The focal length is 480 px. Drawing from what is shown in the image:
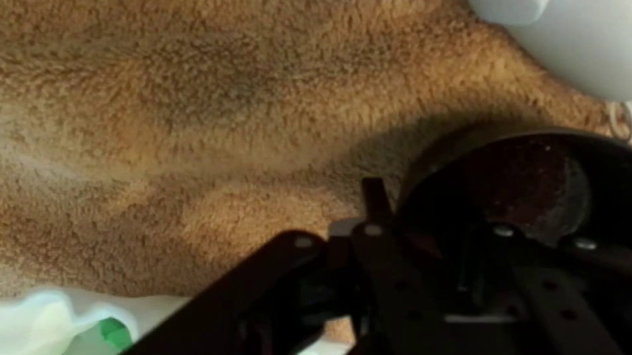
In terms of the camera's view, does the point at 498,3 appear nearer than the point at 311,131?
Yes

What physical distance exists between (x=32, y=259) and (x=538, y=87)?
0.654 feet

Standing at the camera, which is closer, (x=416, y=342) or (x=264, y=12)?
(x=416, y=342)

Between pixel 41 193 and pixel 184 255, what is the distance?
0.059 m

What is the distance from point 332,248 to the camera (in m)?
0.127

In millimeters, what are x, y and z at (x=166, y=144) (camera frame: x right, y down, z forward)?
(-50, -11, 162)

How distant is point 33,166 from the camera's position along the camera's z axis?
0.592 ft

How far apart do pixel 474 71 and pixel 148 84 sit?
107mm

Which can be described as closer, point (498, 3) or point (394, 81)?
point (498, 3)

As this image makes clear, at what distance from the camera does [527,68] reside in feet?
0.520

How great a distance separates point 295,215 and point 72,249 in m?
0.089

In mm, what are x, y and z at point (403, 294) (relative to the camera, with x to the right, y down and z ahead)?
(17, 23, 95)

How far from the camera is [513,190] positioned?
0.180 metres

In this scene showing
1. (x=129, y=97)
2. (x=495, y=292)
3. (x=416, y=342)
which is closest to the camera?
(x=416, y=342)

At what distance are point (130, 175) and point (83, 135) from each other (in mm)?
27

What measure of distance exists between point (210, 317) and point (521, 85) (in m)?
0.126

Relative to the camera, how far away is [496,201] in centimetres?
18.2

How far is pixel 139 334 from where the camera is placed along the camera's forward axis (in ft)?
0.477

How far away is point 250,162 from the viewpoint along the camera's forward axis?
176mm

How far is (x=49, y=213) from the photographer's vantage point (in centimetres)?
19.0

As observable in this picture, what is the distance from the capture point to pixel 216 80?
0.160 meters

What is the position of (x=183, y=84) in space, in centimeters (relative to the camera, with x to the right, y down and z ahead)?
(-4.3, -3.1, 15.7)

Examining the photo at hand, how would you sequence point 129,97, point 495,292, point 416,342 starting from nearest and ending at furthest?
1. point 416,342
2. point 495,292
3. point 129,97
